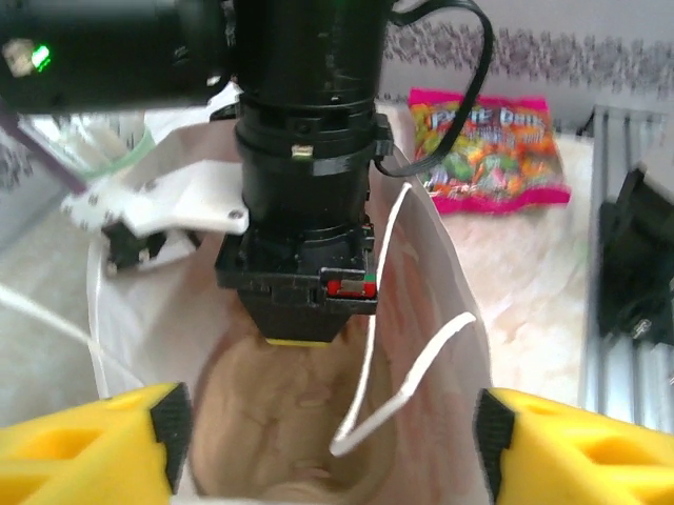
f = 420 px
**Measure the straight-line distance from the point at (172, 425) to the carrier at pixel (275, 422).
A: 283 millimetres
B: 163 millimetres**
B

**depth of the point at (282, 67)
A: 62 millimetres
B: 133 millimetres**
B

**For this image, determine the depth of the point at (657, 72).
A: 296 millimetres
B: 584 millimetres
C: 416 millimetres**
B

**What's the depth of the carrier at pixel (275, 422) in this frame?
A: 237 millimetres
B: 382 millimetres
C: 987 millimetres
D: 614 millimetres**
A

